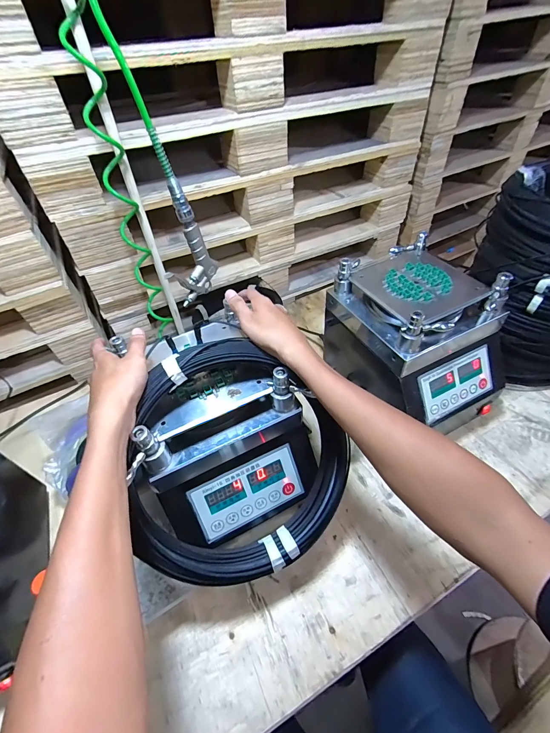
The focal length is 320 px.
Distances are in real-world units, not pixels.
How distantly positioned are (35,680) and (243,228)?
0.891 metres

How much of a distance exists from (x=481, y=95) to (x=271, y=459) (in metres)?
1.401

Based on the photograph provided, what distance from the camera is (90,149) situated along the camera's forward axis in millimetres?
636

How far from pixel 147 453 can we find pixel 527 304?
69.1cm

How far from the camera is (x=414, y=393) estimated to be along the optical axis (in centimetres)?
52.8

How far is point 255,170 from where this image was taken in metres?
0.787

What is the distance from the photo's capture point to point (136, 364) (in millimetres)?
371

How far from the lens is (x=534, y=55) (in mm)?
978

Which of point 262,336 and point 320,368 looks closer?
point 320,368

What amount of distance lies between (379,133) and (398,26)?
21.7cm

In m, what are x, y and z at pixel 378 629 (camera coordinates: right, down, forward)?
(0.148, 0.376, 0.458)

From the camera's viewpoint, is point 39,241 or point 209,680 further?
point 39,241

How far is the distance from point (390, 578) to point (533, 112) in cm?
150.9

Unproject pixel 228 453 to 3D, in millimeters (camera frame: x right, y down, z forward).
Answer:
(-81, 150, 557)

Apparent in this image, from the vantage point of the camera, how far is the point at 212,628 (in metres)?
0.472

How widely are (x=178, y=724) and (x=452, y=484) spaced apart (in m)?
0.466

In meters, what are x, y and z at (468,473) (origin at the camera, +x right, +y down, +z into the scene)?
(0.171, 0.094, 0.284)

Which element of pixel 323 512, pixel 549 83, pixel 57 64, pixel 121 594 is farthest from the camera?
pixel 549 83

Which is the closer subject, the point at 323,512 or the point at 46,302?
the point at 323,512

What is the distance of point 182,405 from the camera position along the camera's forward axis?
40.8 cm

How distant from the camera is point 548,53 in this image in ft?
3.106

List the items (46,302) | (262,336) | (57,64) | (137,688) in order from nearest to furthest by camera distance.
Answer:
1. (137,688)
2. (262,336)
3. (57,64)
4. (46,302)

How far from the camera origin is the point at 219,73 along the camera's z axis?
705 mm
